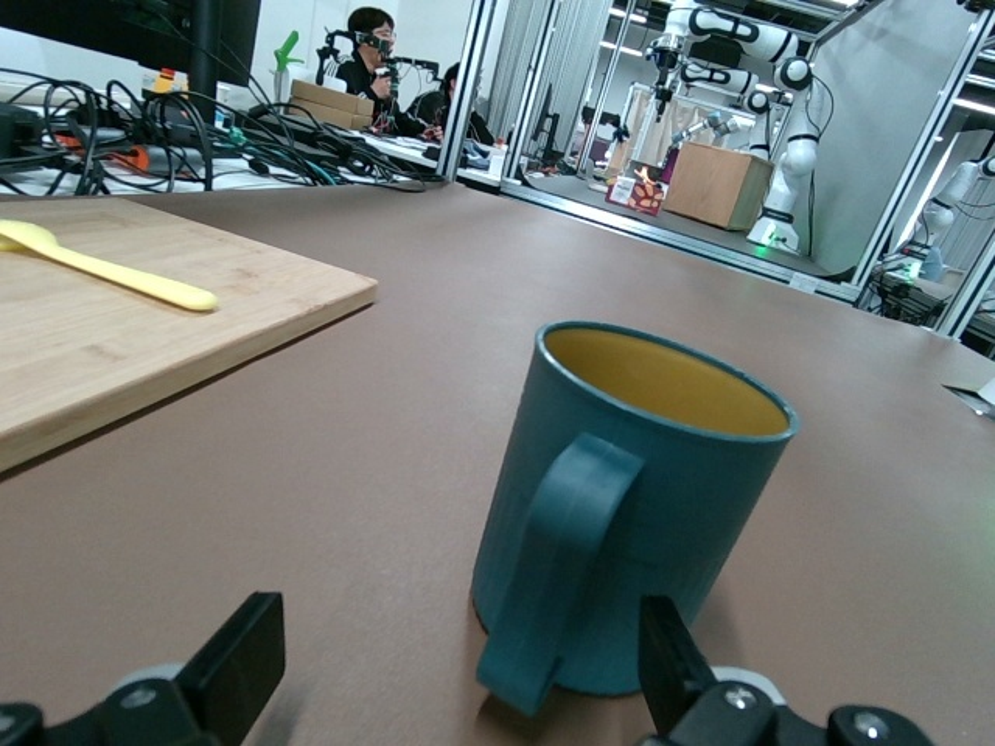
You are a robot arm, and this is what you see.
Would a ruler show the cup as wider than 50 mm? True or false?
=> true
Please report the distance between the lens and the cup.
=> 140 mm
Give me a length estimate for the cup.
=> 112 mm
